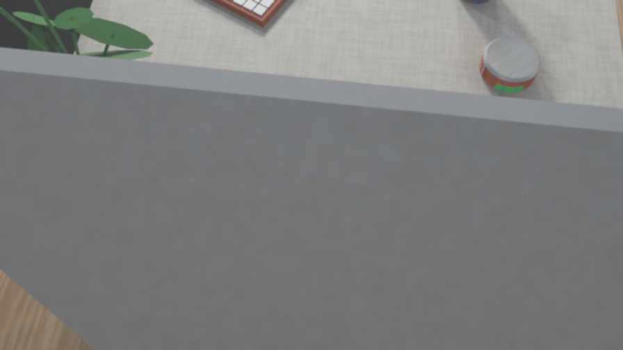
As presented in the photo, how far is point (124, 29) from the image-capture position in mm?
777

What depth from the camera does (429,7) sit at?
3.544 feet

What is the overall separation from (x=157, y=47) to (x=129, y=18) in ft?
0.255

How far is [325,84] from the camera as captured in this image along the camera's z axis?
477 millimetres

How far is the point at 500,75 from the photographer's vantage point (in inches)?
38.37

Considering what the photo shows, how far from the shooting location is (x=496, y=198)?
1.858 ft

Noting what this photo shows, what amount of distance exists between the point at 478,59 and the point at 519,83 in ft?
0.279

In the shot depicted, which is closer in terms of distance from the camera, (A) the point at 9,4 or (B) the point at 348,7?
(A) the point at 9,4

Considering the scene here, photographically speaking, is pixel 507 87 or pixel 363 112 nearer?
pixel 363 112

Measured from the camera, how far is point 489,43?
1006 millimetres

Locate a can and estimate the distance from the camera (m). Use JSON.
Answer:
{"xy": [510, 64], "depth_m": 0.982}

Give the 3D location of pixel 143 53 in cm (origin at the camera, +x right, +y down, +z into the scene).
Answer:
(-19.5, -14.1, 77.4)

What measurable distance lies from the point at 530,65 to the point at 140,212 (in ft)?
2.015

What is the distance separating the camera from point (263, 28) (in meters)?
1.058

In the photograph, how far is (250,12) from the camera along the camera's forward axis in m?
1.056

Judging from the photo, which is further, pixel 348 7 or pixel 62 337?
pixel 62 337

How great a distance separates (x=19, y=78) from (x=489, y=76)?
695 millimetres

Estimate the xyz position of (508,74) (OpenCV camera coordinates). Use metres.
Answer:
(0.288, -0.147, 0.974)
